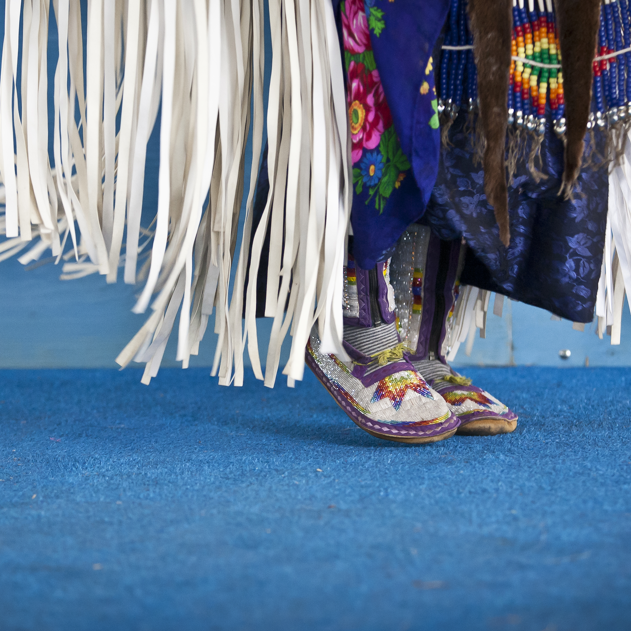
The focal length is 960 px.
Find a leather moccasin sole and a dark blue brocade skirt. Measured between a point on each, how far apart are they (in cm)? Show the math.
Leather moccasin sole: at (488, 427), depth ≈ 122.4 cm
Dark blue brocade skirt: at (535, 228), depth ≈ 121.4 cm
Gap across the image ≈ 25.9 cm
Depth gap = 122.4 - 121.4 = 1.0 cm
Straight-line distance = √(gap across the image² + depth gap²) = √(25.9² + 1.0²) = 25.9 cm
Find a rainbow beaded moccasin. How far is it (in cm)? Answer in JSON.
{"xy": [384, 394], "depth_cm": 119.5}
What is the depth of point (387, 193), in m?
1.158
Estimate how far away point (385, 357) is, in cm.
123.7
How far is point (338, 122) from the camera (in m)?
1.188
